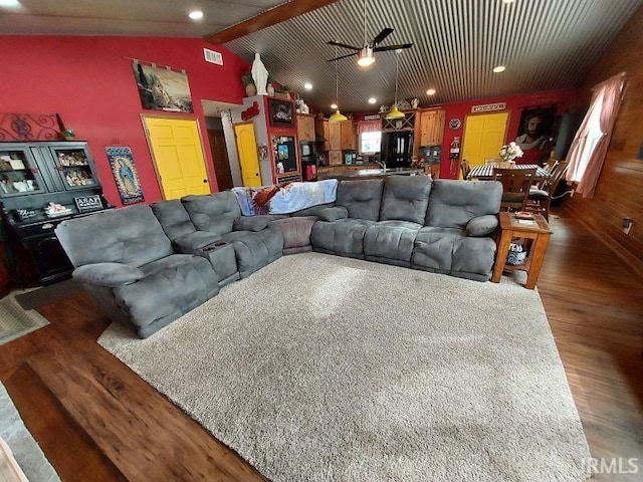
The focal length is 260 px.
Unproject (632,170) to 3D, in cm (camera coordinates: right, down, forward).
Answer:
(359, -82, 299)

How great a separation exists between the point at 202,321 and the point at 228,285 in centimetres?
59

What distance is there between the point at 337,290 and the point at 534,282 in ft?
5.83

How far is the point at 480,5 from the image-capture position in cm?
370

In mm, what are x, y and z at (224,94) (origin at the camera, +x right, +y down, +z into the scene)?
(-1967, -2965, 5242)

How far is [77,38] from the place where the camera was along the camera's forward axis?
3283 millimetres

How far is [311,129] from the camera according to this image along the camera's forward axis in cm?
736

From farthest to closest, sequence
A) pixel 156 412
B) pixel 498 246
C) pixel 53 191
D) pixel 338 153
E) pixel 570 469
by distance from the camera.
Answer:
1. pixel 338 153
2. pixel 53 191
3. pixel 498 246
4. pixel 156 412
5. pixel 570 469

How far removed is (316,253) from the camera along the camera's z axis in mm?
3412

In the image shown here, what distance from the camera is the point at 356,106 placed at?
791 centimetres

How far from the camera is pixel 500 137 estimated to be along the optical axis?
6.77 meters

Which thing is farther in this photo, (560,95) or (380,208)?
(560,95)

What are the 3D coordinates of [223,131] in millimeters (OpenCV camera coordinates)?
(-2511, -2820, 6625)

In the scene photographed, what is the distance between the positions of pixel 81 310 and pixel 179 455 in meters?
2.08

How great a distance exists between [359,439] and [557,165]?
4.80 m

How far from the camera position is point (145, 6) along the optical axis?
3064 millimetres

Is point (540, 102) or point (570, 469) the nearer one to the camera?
point (570, 469)

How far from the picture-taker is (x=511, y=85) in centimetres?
596

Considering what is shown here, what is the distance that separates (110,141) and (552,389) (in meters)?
5.32

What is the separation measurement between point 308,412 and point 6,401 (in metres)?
1.14

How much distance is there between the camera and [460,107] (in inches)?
276

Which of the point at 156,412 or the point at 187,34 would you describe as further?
the point at 187,34

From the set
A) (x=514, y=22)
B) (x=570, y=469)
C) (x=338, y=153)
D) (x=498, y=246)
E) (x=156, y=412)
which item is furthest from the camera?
(x=338, y=153)
